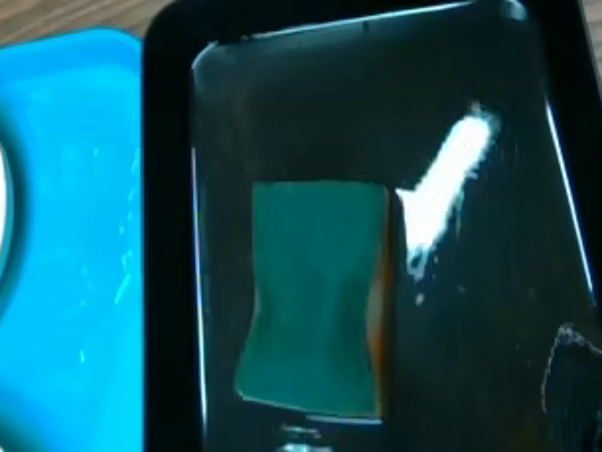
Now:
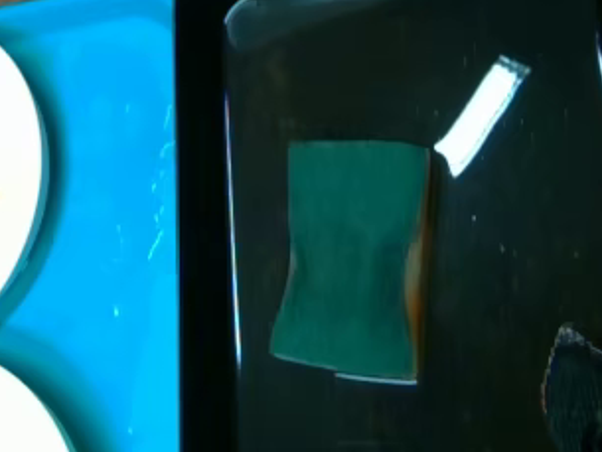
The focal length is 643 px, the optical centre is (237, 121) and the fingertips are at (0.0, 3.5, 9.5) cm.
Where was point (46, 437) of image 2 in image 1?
out of view
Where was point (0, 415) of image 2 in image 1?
out of view
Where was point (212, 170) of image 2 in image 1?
[178, 212]
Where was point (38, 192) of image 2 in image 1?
[2, 237]
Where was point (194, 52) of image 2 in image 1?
[161, 97]
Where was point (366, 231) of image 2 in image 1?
[327, 271]
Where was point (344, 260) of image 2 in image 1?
[307, 300]
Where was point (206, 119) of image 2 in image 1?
[173, 162]
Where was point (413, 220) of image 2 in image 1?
[374, 259]
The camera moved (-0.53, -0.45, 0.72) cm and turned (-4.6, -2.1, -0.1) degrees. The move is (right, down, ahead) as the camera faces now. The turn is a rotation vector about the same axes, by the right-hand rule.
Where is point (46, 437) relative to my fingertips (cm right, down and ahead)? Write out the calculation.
Same point in image 1: out of view, so can't triangulate
Depth by eye ≈ 29.6 cm
Right of the camera ≈ -8.9 cm
Down from the camera ≈ 14.7 cm
From the fingertips = (right, down, depth) − fingertips = (-8.9, 14.7, 29.6) − (0.0, 3.5, 9.5) = (-8.9, 11.2, 20.1) cm
Between the fingers? no
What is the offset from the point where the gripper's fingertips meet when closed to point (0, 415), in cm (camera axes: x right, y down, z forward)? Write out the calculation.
Same point in image 1: out of view, so can't triangulate
Depth by eye ≈ 30.7 cm
Right of the camera ≈ -11.4 cm
Down from the camera ≈ 14.2 cm
From the fingertips = (right, down, depth) − fingertips = (-11.4, 14.2, 30.7) − (0.0, 3.5, 9.5) = (-11.4, 10.7, 21.2) cm
Between the fingers? no
